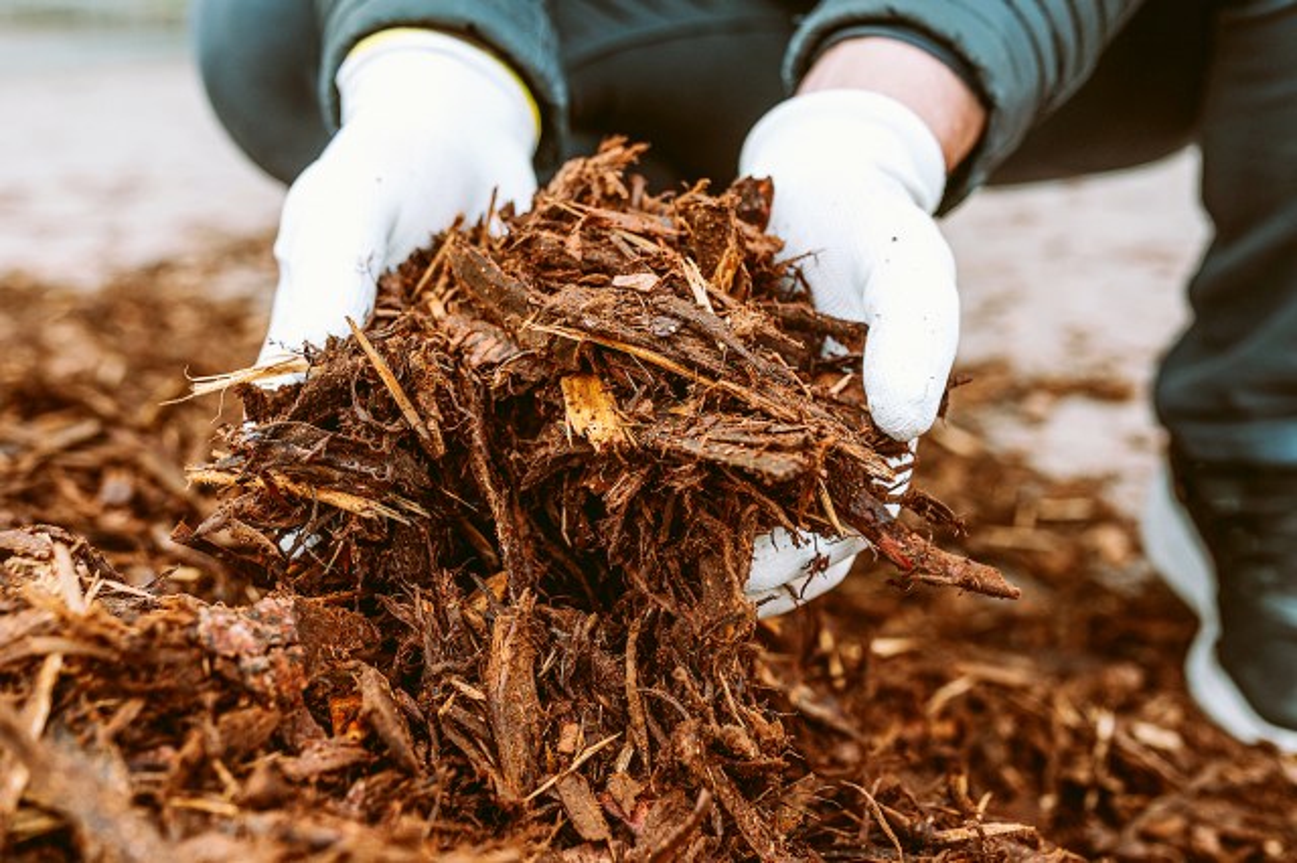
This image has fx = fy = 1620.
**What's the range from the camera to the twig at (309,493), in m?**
0.546 meters

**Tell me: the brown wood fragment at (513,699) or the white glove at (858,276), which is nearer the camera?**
the brown wood fragment

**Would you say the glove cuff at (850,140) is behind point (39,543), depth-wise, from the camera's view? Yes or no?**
yes

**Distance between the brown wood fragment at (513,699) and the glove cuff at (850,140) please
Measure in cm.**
28.1 centimeters

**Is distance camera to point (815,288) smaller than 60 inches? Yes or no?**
yes

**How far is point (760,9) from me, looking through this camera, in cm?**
90.8 centimeters

